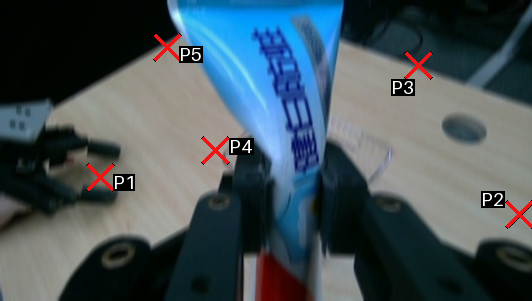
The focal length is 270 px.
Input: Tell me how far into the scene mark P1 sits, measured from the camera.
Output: 14.9 in
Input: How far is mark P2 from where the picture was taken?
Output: 10.8 in
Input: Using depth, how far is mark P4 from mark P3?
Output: 54.5 in
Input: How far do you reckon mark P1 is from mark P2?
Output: 19.6 in
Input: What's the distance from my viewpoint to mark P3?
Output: 54.4 in
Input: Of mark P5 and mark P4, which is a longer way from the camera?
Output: Mark P5
